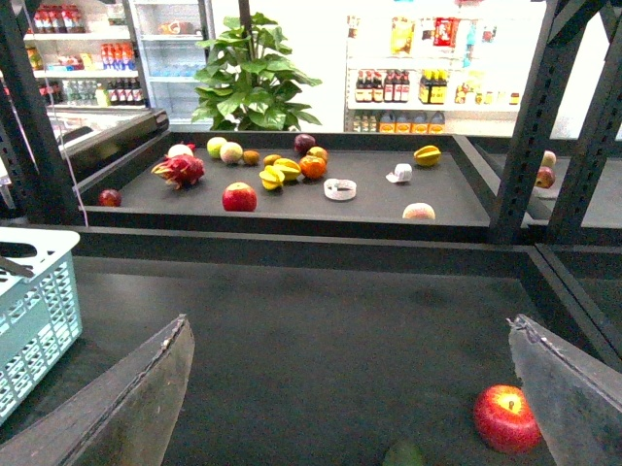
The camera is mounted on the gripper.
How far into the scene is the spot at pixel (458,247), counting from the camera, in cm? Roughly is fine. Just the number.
79

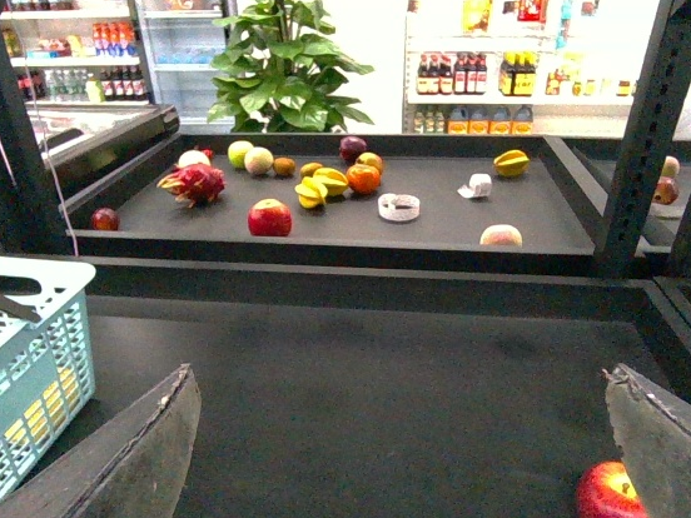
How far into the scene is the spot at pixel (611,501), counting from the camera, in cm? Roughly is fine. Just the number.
46

